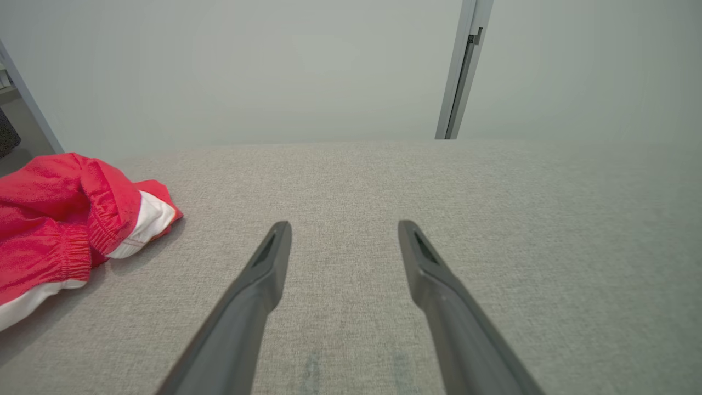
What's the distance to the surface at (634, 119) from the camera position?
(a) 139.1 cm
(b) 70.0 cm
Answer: (b)
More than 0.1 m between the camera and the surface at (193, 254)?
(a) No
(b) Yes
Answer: (b)
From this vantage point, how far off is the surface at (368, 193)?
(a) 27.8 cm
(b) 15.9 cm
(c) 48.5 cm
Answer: (a)
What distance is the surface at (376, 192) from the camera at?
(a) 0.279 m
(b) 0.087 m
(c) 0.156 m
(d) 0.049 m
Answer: (a)
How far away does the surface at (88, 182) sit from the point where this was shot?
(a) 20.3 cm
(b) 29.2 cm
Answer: (a)
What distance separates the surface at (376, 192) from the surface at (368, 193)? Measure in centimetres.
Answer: 0.8 cm
